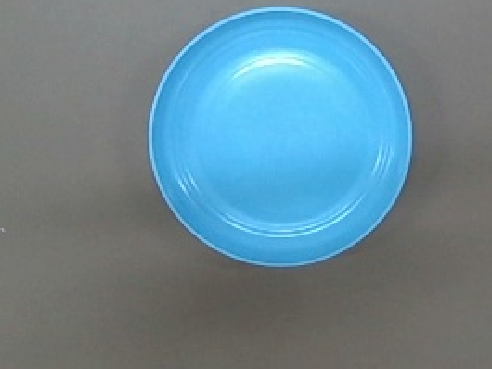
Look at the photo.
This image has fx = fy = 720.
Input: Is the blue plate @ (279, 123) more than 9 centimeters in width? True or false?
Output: true
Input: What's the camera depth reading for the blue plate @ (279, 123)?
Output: 55.7 centimeters
